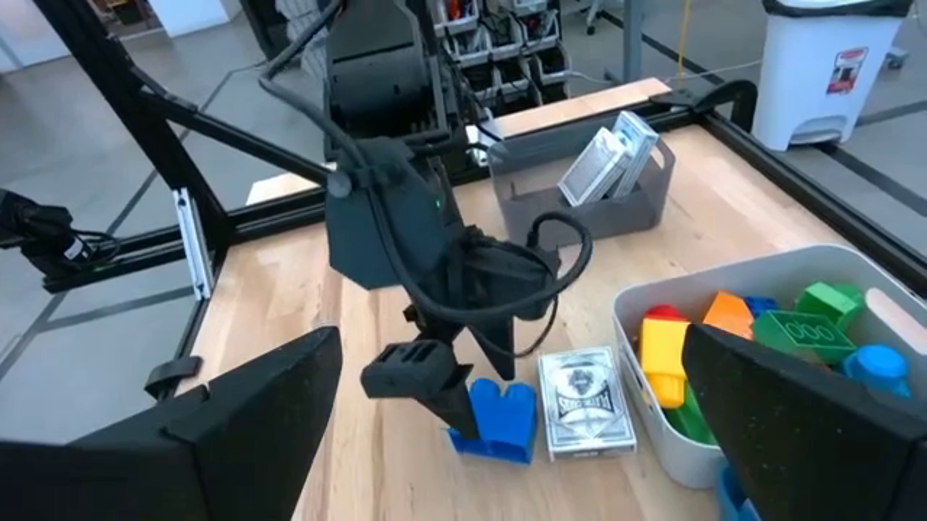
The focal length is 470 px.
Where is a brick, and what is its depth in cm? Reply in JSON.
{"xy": [493, 413], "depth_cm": 37.6}
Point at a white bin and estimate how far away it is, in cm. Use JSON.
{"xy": [753, 295], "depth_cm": 38.8}
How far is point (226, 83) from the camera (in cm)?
424.3
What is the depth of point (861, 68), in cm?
171.5
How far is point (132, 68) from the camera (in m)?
0.537
